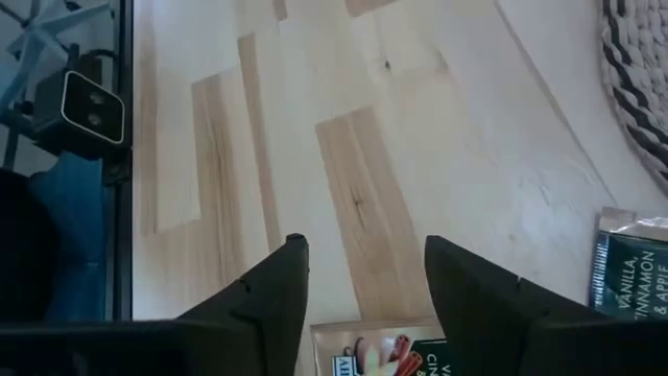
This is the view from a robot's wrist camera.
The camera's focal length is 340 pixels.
The 3D distance between point column 173, row 37 and point column 494, row 259 comes to 29.5 centimeters.
The 3D distance between point column 144, row 43 and point column 117, row 242 comes to 17.6 centimeters.
The 3D distance between point column 414, row 350 and point column 394, row 80 comes to 15.4 centimeters.
Of the two, point column 144, row 43 and point column 494, row 259, the farther is point column 144, row 43.
Point column 394, row 80 is at a depth of 21.4 centimeters.
Between point column 414, row 350 and point column 396, row 166, the one more in the foreground is point column 414, row 350.
